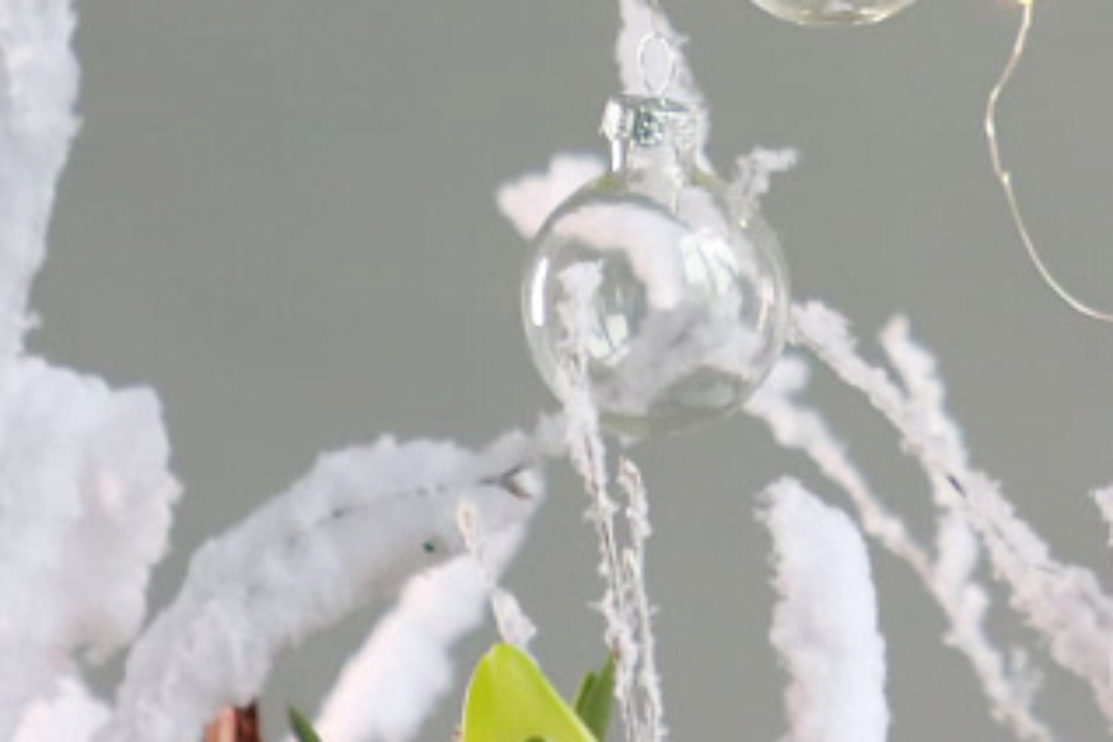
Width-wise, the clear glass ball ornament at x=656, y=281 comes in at 38 mm.
